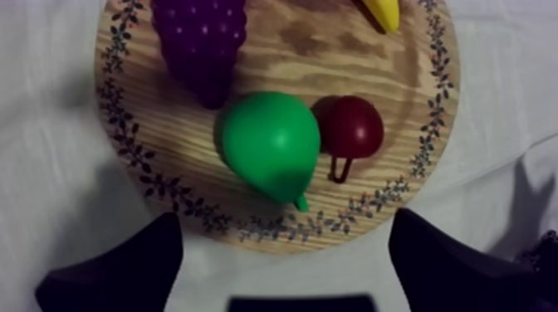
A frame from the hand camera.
Measured from the camera, pixel <354, 265> is twenty-nine centimetres away.
Comparing pixel <461, 194> and pixel <235, 138>, the more distant object is pixel <461, 194>.
The camera is separated from pixel <82, 150> by twenty-three centimetres.
The distance between the camera and pixel <425, 131> comes out to twenty-eight centimetres.
Seen from the camera, pixel <39, 60> lies at a depth of twenty-one centimetres.
Seen from the camera, pixel <34, 129> lies at a depth of twenty-two centimetres.
Pixel <82, 150> lies at a distance from pixel <39, 60> of about nine centimetres.
